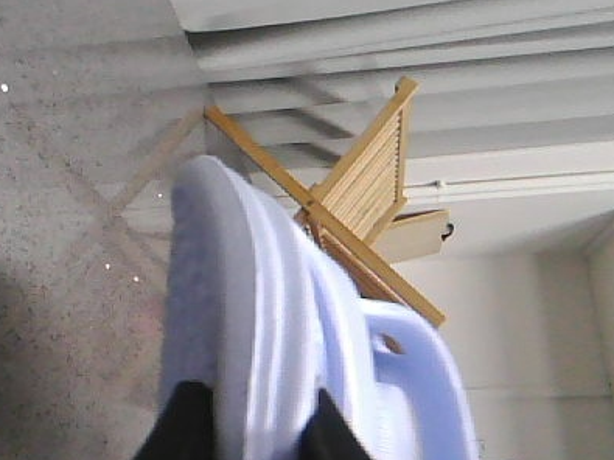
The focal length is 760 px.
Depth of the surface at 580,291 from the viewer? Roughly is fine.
I'd estimate 1924 mm.
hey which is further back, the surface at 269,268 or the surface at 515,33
The surface at 515,33 is the more distant one.
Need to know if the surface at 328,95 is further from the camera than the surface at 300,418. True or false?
true
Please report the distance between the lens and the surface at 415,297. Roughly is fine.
Its depth is about 905 mm.
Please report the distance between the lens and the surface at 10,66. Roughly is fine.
It's about 425 mm away.
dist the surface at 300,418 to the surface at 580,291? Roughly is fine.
My estimate is 1944 mm.
